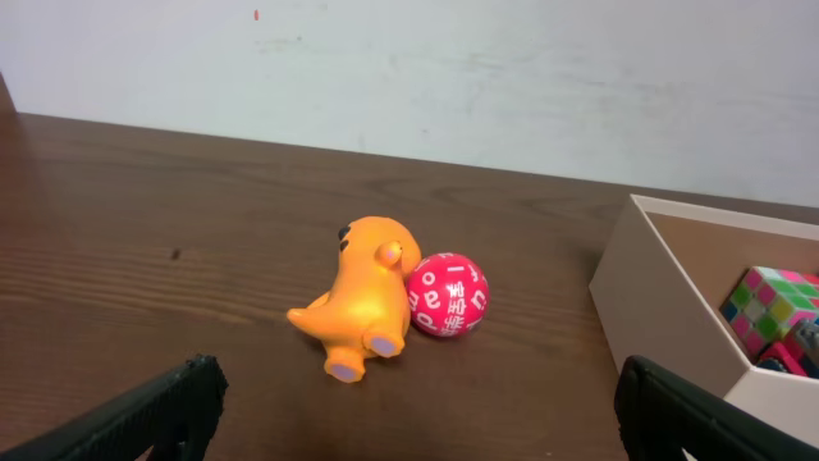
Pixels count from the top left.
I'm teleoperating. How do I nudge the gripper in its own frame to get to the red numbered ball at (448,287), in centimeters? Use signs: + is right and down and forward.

2.5, 9.1, 17.4

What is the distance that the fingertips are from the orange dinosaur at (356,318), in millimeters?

163

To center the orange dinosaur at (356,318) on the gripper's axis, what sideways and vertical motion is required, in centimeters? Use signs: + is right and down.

-3.4, 8.6

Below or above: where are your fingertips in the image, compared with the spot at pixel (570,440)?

above

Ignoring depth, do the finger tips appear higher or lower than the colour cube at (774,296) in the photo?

lower

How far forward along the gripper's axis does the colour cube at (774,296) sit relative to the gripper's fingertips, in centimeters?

20.5

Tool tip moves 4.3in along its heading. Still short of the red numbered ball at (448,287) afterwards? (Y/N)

Y

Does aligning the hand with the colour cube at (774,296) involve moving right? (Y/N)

Y

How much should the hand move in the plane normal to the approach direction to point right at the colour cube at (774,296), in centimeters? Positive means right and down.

29.1, 12.0

